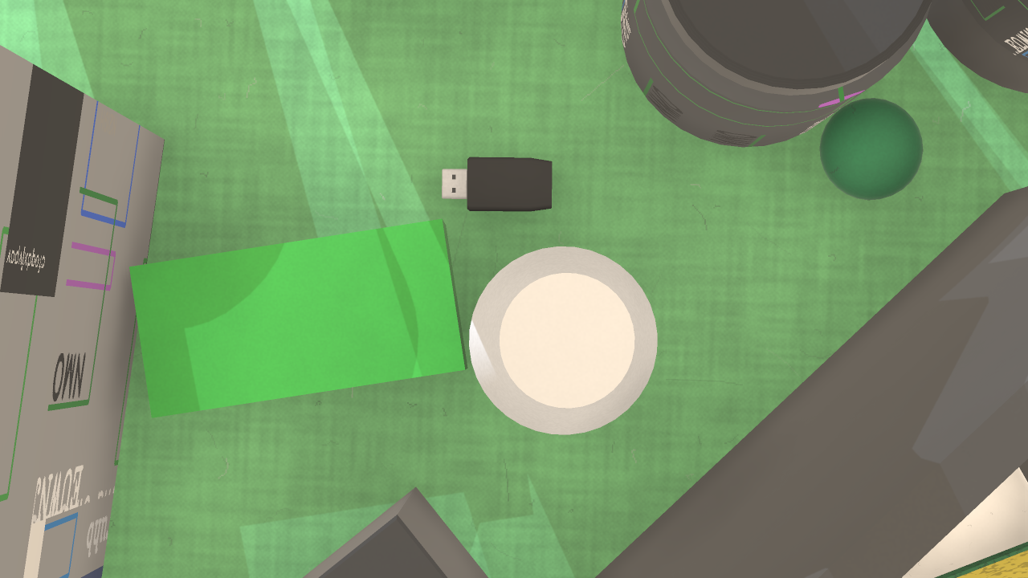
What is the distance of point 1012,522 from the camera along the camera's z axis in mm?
504

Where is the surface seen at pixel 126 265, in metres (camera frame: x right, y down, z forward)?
(-0.102, -0.006, 0.520)

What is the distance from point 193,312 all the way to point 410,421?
70 millimetres

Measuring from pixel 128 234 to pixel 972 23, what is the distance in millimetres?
228

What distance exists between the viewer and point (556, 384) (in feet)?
1.430

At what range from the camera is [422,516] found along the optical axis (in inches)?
19.92

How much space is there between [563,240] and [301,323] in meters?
0.079

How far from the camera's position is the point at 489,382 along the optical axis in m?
0.465

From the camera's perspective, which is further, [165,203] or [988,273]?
[165,203]

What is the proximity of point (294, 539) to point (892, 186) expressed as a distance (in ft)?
0.623

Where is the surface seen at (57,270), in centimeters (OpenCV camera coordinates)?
(-10.3, -0.4, 44.4)

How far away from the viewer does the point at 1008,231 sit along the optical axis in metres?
0.483

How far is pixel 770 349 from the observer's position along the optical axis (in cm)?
54.8

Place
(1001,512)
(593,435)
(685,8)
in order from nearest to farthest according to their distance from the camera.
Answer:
(685,8) < (1001,512) < (593,435)

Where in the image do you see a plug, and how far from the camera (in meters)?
(500, 184), 0.541 meters

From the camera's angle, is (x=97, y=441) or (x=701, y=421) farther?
(x=701, y=421)

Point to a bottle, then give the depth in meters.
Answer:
(563, 340), 0.436 meters

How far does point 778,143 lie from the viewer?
0.549 metres

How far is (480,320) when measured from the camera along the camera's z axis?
0.465 metres
